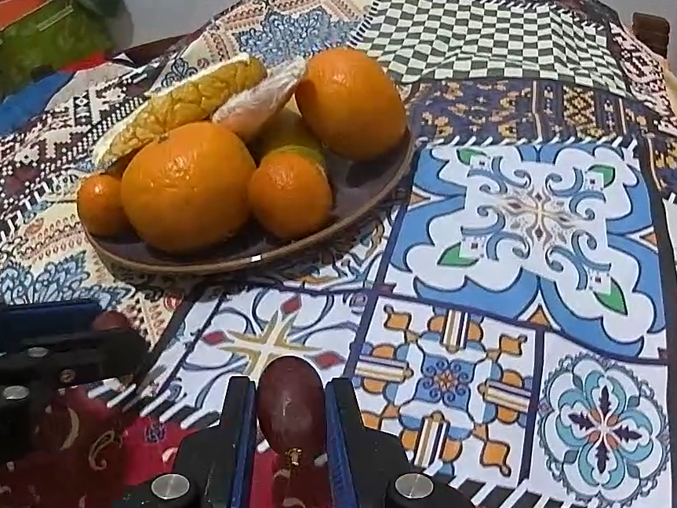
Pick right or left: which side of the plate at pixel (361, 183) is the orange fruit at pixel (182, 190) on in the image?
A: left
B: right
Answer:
A
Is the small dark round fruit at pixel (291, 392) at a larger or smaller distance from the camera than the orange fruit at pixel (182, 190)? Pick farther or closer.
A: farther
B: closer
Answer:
B
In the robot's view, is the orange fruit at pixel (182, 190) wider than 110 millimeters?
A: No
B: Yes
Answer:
A
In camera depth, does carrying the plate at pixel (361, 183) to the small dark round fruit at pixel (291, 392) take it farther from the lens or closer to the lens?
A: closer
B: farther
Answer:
A
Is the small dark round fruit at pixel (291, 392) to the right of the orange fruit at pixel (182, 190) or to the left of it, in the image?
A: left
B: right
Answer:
B
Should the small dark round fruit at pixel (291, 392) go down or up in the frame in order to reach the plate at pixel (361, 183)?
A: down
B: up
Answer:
B
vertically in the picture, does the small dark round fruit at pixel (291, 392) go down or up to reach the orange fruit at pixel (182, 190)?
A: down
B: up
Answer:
B
